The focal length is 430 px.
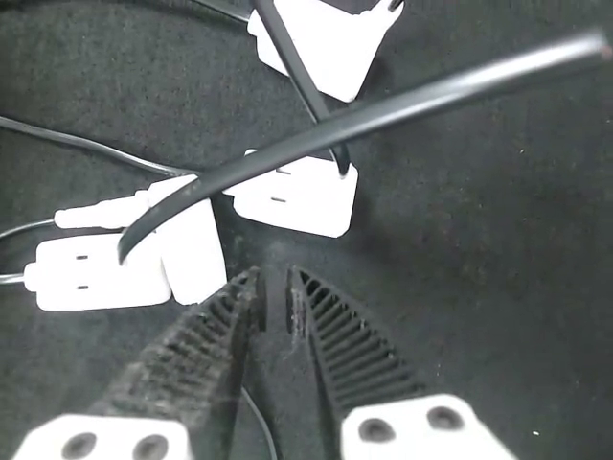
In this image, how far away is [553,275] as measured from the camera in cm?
19.2

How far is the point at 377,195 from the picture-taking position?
193 millimetres

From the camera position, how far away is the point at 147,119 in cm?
19.4

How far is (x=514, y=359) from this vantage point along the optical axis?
0.621 ft

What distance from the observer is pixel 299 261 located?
191mm

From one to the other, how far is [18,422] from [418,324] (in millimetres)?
176

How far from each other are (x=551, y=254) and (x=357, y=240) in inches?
3.36

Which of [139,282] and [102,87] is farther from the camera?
[102,87]

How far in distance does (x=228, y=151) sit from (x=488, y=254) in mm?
124

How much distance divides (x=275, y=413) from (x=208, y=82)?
0.484 ft

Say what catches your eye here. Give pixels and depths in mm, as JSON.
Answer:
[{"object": "white plug", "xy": [321, 33], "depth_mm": 167}, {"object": "white outlet socket", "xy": [297, 196], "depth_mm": 170}]

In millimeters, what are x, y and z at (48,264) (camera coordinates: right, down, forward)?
(-96, 15, 166)

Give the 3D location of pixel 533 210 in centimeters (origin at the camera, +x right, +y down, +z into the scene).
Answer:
(10.3, -0.6, 19.4)

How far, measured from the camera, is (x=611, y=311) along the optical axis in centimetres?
19.1

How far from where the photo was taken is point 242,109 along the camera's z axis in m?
0.194

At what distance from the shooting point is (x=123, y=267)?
164mm

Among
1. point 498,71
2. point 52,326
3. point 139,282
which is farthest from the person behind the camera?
point 52,326

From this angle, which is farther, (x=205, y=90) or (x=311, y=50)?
(x=205, y=90)
